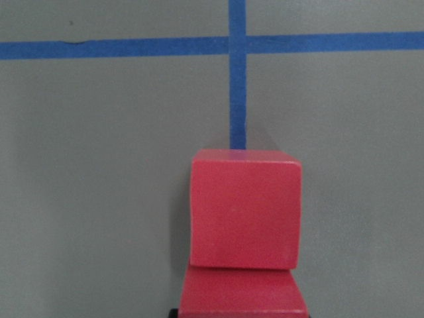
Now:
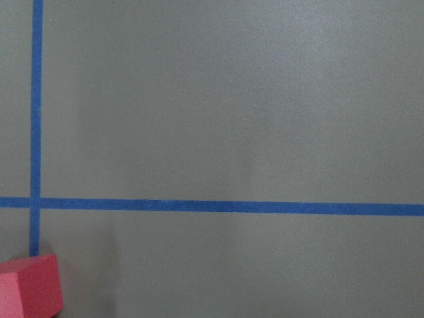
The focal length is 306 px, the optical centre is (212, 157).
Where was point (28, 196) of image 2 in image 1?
[227, 33]
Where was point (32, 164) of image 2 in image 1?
out of view
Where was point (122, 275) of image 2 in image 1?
[378, 153]
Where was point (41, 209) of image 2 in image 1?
[248, 55]
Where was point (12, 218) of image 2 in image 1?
[200, 72]
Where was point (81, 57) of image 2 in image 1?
out of view
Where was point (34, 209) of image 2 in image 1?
[236, 54]
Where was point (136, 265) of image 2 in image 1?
[400, 137]
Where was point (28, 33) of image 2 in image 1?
out of view
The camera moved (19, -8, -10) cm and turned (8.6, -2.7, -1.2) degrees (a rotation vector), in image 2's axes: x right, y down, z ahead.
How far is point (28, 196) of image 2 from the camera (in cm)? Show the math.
Match in image 1: (227, 33)
Lens distortion: small
Corrected for the turn = (227, 33) rotated by (-8.6, 2.7, 1.2) degrees = (242, 84)
Disparity in x = 242 - 28 = 214 px
Pixels from centre = 242 - 212 = 30 px
Depth = (focal length · move right - pixels from centre · move ahead) / disparity = (306 · 19 - 30 · (-10)) / 214 = (5814 - (-300)) / 214 = 6114 / 214 = 28.6 cm
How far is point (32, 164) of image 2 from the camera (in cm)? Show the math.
Match in image 1: out of view, so can't triangulate
Estimated depth ≈ 28.6 cm
